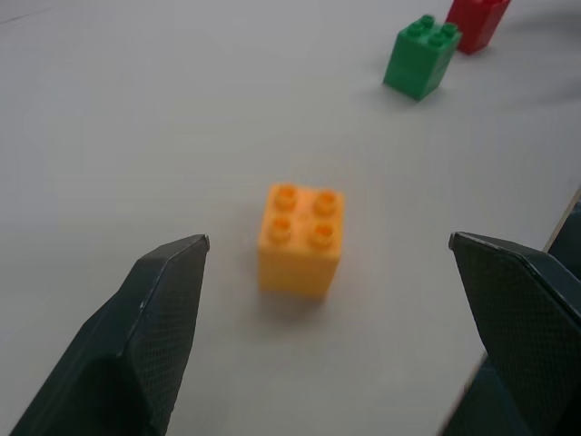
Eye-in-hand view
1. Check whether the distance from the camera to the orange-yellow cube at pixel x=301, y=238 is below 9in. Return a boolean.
true
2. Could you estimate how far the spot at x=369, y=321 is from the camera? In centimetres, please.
Roughly 13.9cm from the viewpoint.
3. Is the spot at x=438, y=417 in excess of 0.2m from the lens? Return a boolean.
false
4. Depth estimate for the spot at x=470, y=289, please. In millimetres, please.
Looks like 90mm.
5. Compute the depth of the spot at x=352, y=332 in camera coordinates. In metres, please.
Approximately 0.137m.
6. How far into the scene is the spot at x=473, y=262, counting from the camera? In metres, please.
Somewhere near 0.087m.
